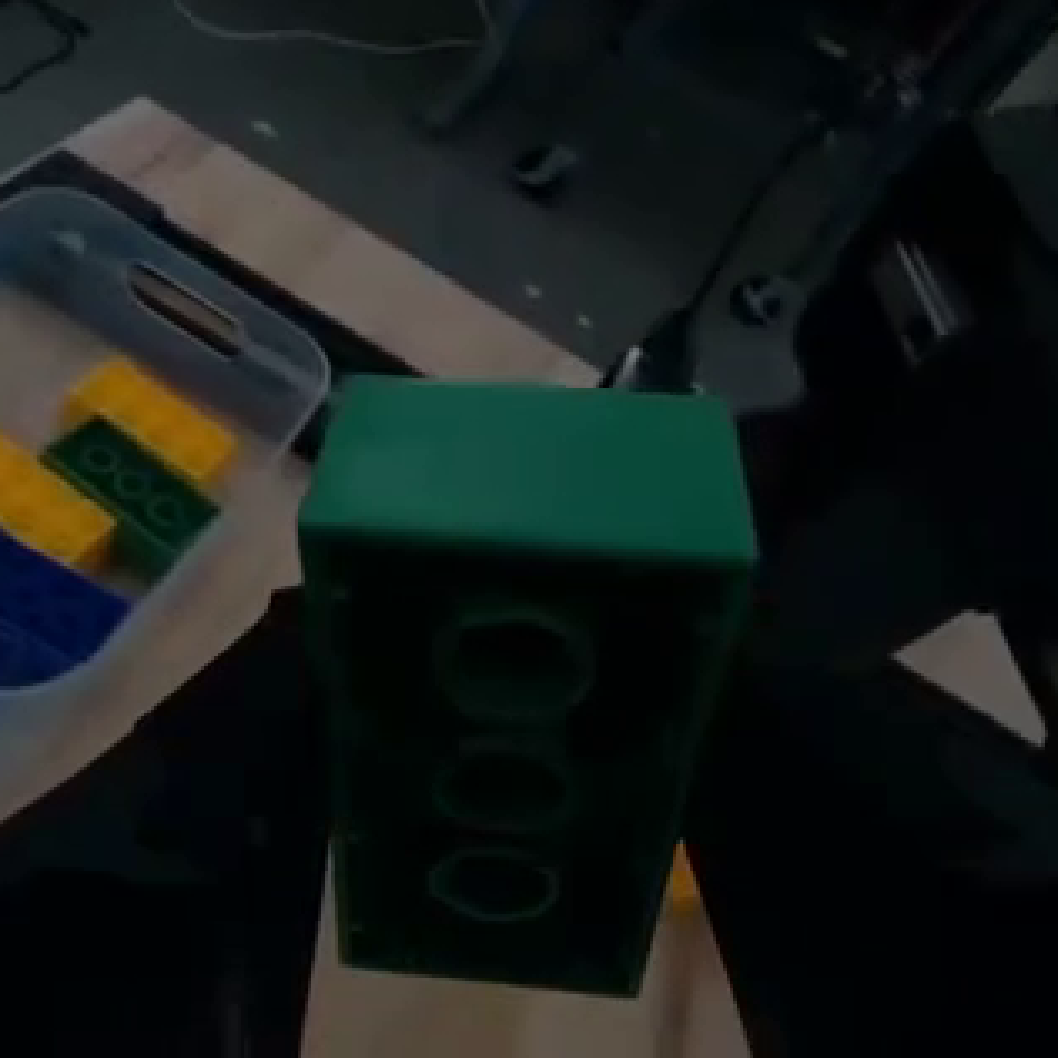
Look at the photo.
For the green brick located at <527, 523>, the width is 3.1 cm.
The depth of the green brick located at <527, 523> is 7.6 cm.
